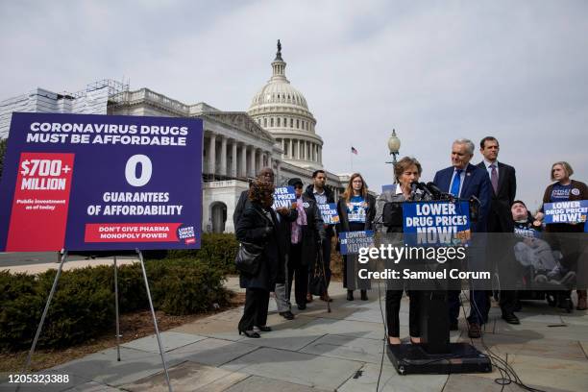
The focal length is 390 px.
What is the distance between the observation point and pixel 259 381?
3.23 meters

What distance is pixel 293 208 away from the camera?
5867 millimetres

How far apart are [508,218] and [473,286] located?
1.15 m

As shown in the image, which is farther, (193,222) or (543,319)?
(543,319)

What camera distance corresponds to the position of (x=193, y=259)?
744cm

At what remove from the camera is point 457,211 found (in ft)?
11.2

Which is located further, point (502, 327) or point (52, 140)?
point (502, 327)

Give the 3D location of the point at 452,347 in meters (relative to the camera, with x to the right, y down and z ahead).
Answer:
(1.49, 1.43, 3.67)

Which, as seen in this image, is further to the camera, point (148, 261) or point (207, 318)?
point (148, 261)

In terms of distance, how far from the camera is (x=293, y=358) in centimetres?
384

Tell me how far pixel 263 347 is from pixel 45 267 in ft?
32.4

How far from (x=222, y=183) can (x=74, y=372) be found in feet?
142

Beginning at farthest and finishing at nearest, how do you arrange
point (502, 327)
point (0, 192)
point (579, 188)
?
point (579, 188) > point (502, 327) > point (0, 192)

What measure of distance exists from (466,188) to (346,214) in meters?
2.73

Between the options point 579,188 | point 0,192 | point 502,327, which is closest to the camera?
point 0,192

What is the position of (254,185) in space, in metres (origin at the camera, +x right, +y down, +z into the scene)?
(-0.51, -0.13, 5.00)

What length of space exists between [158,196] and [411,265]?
242 centimetres

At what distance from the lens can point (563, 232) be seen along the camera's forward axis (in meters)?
6.82

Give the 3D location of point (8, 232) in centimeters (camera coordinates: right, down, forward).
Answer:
(-235, 30, 319)

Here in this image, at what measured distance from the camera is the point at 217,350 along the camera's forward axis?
4160 mm

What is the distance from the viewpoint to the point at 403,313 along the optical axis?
5945 millimetres

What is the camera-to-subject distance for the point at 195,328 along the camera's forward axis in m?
5.19

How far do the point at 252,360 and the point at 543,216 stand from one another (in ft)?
20.9
